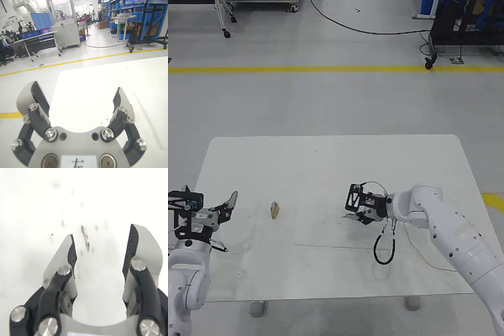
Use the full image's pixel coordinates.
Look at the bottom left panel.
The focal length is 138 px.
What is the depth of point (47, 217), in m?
0.168
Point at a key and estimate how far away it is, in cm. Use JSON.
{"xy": [85, 238], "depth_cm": 17.0}
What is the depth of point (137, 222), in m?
0.181
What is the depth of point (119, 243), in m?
0.174
